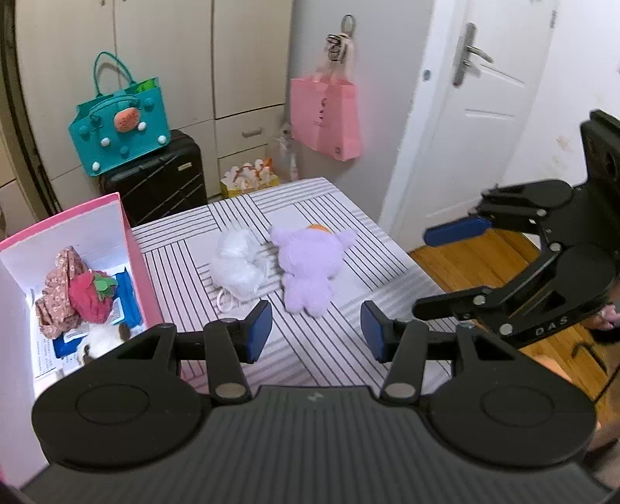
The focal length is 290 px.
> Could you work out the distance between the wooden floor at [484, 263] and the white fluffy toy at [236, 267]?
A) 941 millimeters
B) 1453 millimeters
B) 1453 millimeters
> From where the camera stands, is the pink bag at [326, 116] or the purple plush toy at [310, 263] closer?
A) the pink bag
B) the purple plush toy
B) the purple plush toy
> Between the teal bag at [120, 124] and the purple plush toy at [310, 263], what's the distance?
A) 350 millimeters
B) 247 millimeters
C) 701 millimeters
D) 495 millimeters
C) 701 millimeters
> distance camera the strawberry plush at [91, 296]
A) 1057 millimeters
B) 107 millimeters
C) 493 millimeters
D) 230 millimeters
D) 230 millimeters
